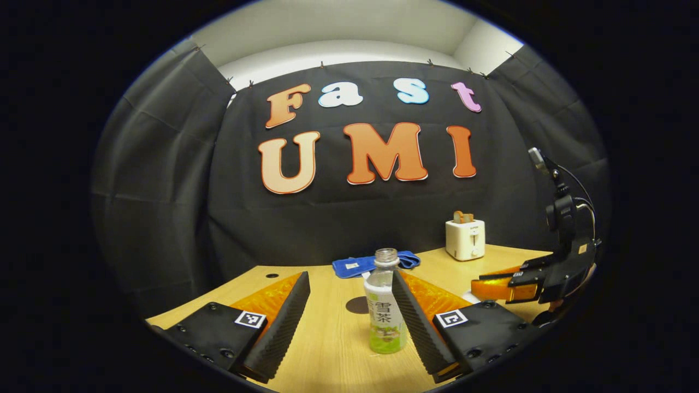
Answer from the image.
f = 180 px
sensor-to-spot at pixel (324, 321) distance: 28.8 centimetres
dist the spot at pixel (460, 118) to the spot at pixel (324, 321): 108.4 centimetres
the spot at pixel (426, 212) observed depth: 69.1 centimetres
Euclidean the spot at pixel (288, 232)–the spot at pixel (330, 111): 62.9 centimetres
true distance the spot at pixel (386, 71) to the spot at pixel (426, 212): 89.5 centimetres
